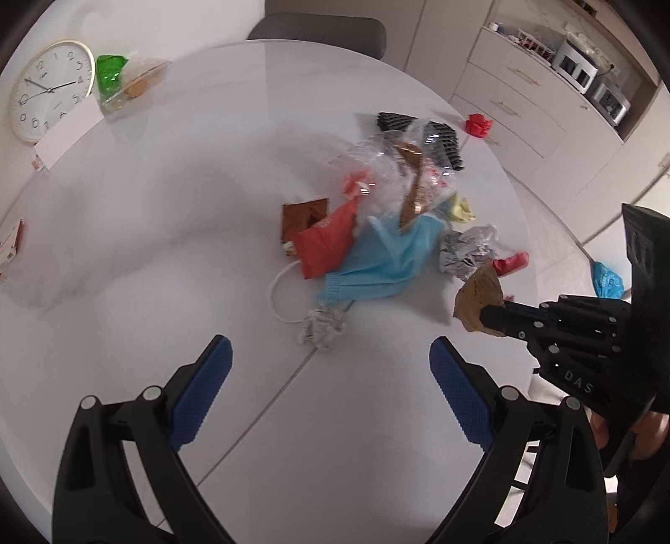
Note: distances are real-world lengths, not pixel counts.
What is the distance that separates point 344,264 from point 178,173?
0.835ft

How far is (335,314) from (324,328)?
0.056 ft

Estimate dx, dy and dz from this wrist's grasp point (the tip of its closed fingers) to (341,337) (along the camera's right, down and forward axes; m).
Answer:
(0.010, 0.022, 0.093)

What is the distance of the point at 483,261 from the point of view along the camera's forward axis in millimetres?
232

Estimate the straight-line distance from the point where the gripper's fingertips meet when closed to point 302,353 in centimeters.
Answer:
9.3

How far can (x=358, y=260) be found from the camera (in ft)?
0.761

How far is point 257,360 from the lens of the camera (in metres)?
0.207

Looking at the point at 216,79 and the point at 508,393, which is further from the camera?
the point at 216,79

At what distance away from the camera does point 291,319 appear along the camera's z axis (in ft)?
0.739

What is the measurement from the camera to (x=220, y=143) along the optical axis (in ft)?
1.010

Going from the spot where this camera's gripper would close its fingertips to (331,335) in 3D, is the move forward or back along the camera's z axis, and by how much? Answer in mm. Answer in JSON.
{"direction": "forward", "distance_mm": 92}

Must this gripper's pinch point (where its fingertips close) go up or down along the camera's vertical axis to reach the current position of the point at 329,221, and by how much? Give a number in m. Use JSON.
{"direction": "up", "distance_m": 0.079}

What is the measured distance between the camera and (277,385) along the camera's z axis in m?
0.201

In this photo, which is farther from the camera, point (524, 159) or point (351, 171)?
point (524, 159)

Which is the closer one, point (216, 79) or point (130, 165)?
point (130, 165)

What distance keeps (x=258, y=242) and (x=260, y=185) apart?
0.258ft

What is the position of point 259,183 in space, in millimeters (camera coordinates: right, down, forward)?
(-83, -106, 283)

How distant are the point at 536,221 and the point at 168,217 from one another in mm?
2017

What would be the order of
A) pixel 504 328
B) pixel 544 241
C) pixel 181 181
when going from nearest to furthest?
pixel 504 328
pixel 181 181
pixel 544 241

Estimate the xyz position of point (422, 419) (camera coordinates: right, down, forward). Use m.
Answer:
(0.085, 0.135, 0.199)

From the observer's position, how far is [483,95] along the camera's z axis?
1170mm

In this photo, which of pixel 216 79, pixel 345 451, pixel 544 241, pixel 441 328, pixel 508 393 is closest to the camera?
pixel 508 393

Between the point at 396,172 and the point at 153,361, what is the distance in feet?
1.168

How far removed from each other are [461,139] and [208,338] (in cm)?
49.1

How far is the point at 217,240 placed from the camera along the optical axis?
24.8 cm

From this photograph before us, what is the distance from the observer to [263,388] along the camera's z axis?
19.8 centimetres

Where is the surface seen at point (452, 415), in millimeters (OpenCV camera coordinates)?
(119, 138, 201)
